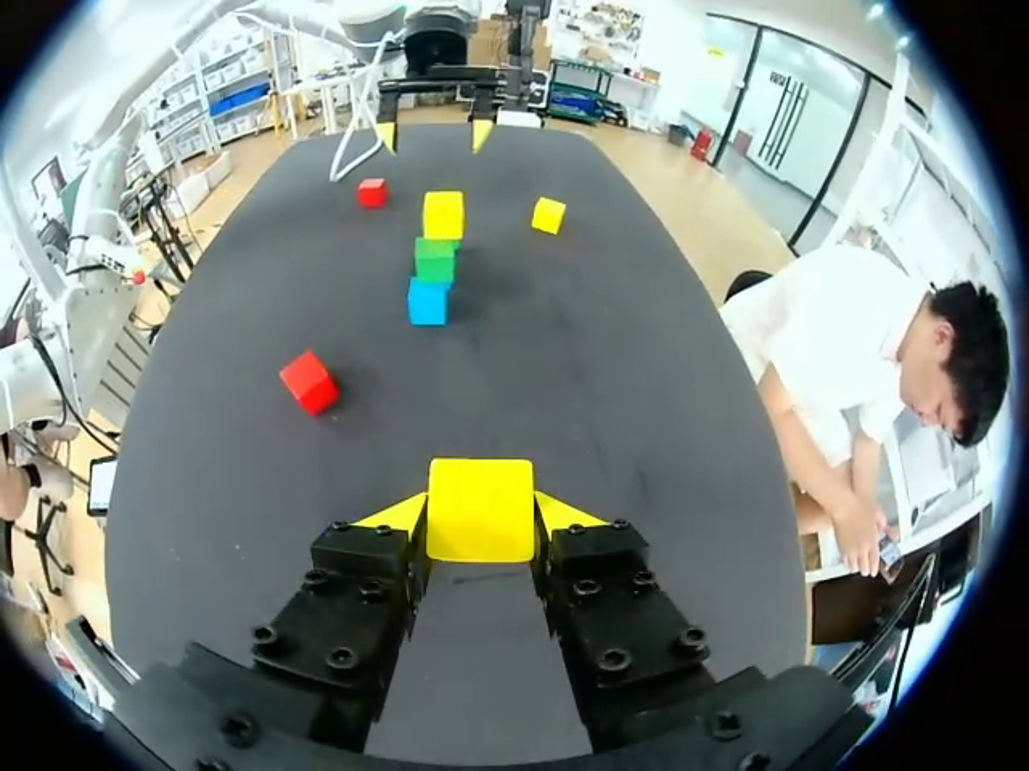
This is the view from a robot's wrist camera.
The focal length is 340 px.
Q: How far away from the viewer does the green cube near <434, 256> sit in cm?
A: Approximately 25.0 centimeters.
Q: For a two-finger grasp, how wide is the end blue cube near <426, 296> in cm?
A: Approximately 3.2 centimeters.
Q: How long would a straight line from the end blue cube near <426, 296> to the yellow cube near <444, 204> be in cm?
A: Approximately 7.6 centimeters.
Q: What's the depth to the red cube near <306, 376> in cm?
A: Approximately 21.7 centimeters.
